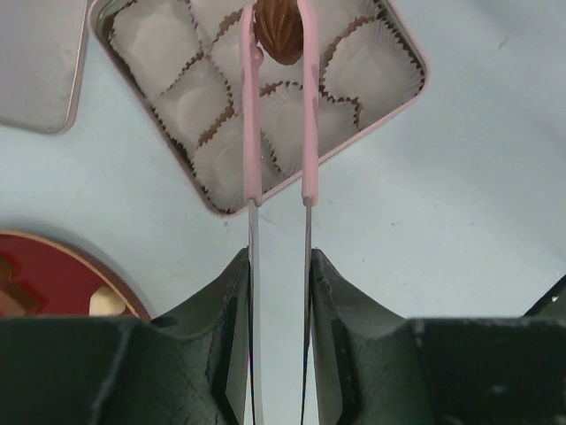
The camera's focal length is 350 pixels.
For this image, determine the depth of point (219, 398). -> around 70 mm
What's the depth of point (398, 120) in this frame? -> around 279 mm
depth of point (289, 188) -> around 296 mm
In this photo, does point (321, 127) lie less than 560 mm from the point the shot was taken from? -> yes
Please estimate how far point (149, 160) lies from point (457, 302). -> around 295 mm
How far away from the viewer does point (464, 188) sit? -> around 280 mm
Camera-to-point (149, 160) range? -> around 306 mm
